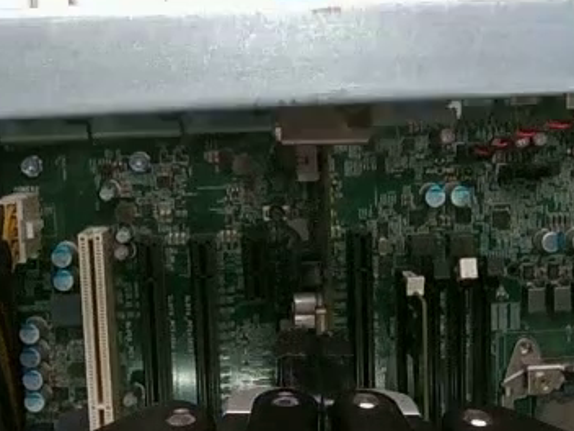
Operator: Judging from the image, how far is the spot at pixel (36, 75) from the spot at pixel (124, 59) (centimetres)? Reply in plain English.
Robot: The segment joining the spot at pixel (36, 75) and the spot at pixel (124, 59) has a length of 1.4 centimetres.
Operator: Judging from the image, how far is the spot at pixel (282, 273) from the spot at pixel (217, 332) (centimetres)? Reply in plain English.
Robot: The segment joining the spot at pixel (282, 273) and the spot at pixel (217, 332) has a length of 3.5 centimetres.
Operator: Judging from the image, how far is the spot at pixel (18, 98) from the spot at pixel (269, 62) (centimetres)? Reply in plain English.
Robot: The segment joining the spot at pixel (18, 98) and the spot at pixel (269, 62) has a length of 3.9 centimetres.
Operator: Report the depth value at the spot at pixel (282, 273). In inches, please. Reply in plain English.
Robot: Seen from the camera, the spot at pixel (282, 273) lies at a depth of 10.1 inches.
